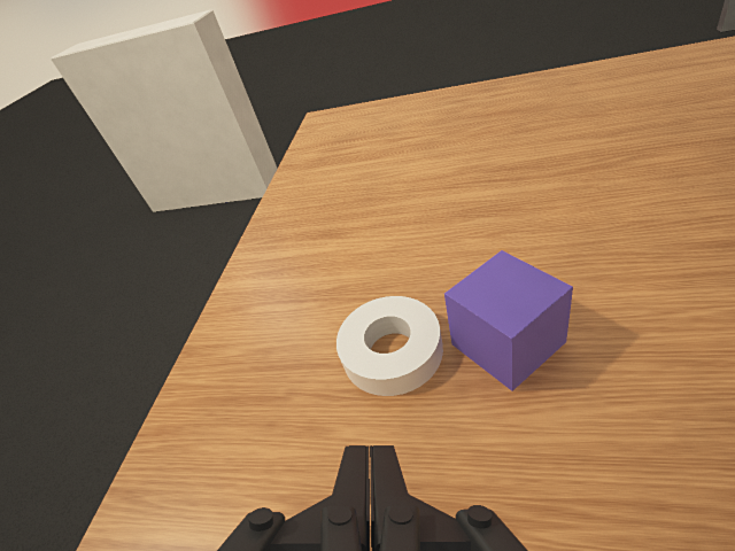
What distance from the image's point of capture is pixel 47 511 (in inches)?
38.90

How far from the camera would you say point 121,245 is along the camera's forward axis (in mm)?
1813

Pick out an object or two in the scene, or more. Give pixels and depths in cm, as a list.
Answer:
- block [509,317]: 24.0 cm

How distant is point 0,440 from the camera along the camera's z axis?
1176mm

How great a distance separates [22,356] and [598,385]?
5.662 ft

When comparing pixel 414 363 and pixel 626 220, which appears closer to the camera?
pixel 414 363

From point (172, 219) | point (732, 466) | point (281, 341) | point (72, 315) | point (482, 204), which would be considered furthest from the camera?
point (172, 219)

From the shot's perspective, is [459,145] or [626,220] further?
[459,145]

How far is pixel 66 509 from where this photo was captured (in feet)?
3.22

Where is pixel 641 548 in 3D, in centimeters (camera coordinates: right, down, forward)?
(12.2, 12.2, 19.5)

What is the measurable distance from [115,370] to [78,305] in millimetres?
443

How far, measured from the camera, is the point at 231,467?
26.9 centimetres

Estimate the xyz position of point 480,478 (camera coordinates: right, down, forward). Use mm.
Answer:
(60, 108, 232)

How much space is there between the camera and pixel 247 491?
0.837ft

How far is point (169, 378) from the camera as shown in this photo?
33.5 centimetres

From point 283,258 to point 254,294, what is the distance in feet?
0.16

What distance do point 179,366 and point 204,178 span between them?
1620 mm

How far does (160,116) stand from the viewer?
1.63m
